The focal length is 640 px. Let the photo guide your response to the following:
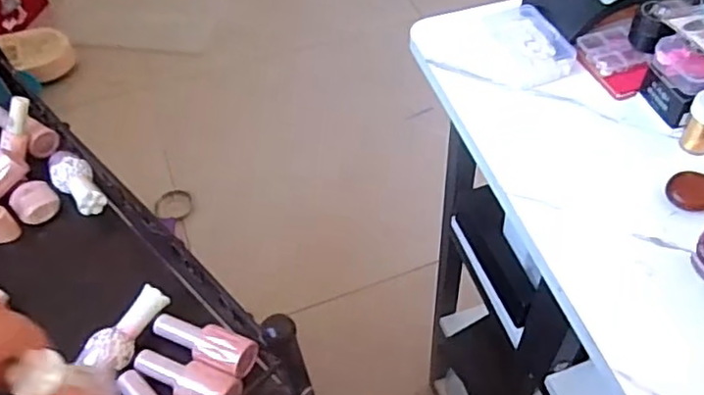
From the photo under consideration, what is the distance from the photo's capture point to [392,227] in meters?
1.40

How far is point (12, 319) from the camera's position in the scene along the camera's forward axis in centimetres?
32.0

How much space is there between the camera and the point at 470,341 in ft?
2.88

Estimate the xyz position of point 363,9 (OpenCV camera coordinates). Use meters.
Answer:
(0.039, -0.577, 1.971)

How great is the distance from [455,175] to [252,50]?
144.3 centimetres

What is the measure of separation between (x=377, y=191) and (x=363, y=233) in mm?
99

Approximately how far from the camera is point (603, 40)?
22.54 inches

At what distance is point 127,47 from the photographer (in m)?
1.96

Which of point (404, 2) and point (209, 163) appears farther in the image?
point (404, 2)

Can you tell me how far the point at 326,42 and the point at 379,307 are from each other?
0.93 m

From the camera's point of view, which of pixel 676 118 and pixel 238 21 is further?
pixel 238 21

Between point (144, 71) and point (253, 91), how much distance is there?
0.31 metres

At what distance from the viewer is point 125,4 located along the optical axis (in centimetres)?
201.5

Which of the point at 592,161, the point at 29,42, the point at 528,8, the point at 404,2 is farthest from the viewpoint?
the point at 404,2

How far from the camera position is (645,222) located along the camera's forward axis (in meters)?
0.47

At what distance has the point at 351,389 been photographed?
4.528 feet

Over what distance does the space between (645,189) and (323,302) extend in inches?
40.18

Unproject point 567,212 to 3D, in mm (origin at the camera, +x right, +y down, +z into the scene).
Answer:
(166, 11, 478)

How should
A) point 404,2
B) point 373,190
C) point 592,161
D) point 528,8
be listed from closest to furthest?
point 592,161 → point 528,8 → point 373,190 → point 404,2

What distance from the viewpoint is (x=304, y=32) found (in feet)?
6.53

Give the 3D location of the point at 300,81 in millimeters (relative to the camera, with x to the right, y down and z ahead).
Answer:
(-150, -347, 1945)

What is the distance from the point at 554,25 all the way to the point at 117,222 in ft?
1.49

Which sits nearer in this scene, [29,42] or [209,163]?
[209,163]
